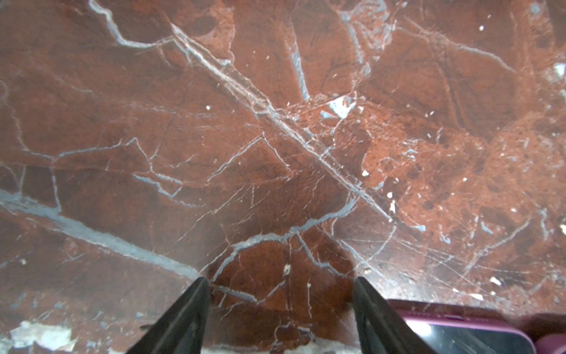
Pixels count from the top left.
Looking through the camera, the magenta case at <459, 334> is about 91 mm away.
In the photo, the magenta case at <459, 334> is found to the right of the gripper.
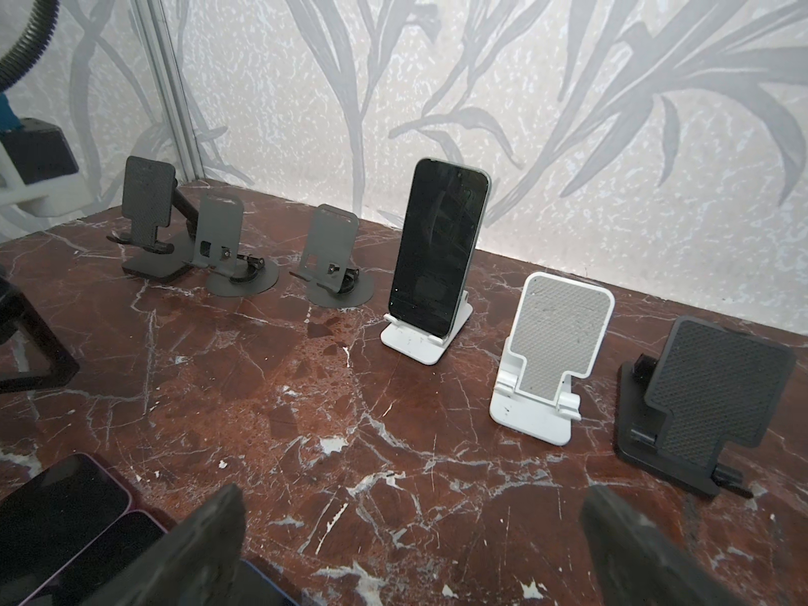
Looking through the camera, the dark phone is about 313 mm away.
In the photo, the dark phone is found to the right of the gripper.
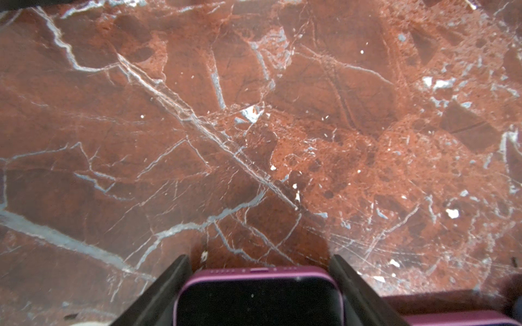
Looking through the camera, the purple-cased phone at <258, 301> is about 77 mm away.
